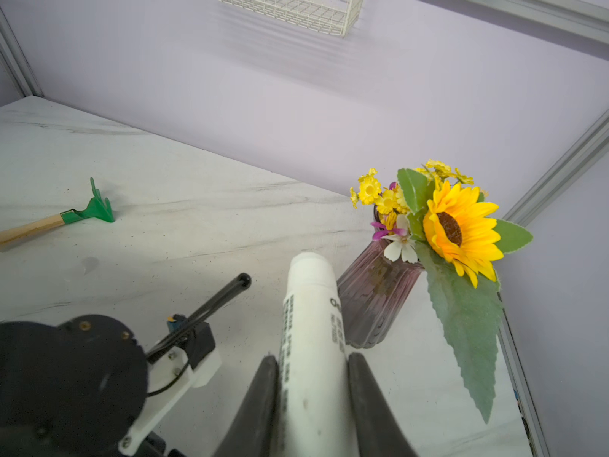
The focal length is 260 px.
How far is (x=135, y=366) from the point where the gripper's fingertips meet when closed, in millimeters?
105

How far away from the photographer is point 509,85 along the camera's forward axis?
0.416 meters

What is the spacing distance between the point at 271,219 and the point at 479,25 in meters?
0.452

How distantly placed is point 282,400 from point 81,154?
67.9cm

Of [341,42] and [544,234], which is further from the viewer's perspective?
[544,234]

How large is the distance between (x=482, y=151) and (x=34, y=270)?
2.541ft

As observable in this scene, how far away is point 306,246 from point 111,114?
0.603m

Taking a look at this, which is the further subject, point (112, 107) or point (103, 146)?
point (112, 107)

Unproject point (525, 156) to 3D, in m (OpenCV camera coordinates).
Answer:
(0.428, -0.130, 0.482)

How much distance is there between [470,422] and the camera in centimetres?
35.0

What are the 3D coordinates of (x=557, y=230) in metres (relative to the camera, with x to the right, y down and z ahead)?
(0.471, 0.003, 0.462)

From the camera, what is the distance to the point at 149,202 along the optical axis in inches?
19.45

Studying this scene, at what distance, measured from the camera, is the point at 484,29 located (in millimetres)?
378

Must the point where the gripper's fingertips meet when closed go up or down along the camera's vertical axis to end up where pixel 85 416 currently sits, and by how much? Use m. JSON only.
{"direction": "down", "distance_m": 0.026}

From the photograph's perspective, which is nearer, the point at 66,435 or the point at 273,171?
the point at 66,435

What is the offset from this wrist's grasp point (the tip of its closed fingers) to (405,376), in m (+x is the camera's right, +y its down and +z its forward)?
(0.144, 0.151, 0.276)

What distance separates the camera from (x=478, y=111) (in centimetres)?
45.3

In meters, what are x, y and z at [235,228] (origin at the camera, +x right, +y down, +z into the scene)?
(-0.131, -0.001, 0.490)

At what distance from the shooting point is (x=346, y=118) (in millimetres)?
520

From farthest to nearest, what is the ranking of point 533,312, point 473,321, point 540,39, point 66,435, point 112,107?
1. point 112,107
2. point 533,312
3. point 540,39
4. point 473,321
5. point 66,435

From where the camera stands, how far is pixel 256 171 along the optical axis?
60.9cm

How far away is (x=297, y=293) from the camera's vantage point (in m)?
0.107

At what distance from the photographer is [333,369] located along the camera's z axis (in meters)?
0.082

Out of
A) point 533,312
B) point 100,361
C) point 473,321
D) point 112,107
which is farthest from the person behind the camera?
point 112,107

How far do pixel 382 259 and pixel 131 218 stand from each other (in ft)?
1.439

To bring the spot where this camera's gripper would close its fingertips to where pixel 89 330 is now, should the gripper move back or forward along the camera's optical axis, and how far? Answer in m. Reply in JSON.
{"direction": "forward", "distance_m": 0.031}

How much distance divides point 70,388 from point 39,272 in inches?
15.18
